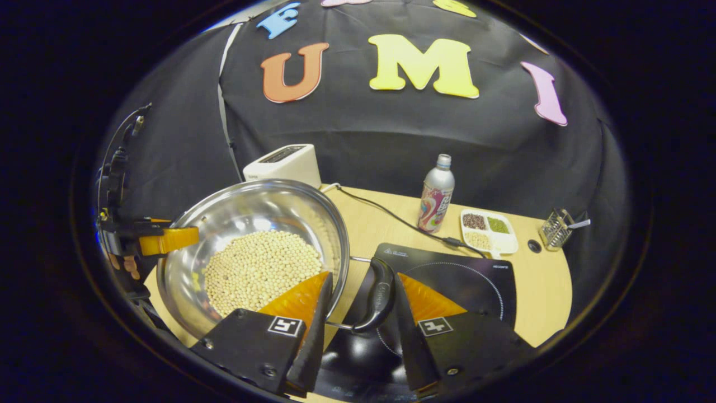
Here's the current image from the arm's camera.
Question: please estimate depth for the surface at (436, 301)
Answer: ~8.7 cm

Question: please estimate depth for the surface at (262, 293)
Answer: ~15.6 cm

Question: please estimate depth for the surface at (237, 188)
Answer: ~23.7 cm

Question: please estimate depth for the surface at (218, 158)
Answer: ~59.4 cm

